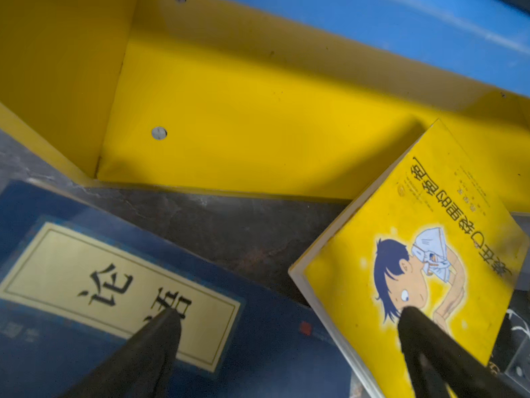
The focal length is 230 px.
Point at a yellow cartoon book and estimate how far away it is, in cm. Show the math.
Position in the image: (425, 244)
Edges: (359, 195), (485, 364)
Size in the image = √((485 - 359)² + (364 - 195)²) = 211 px
Actual size ≈ 14.4 cm
Depth = focal length · actual size / size in the image = 230 · 14.4 / 211 = 15.7 cm
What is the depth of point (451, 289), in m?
0.163
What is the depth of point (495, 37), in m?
0.066
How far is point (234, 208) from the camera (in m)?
0.171
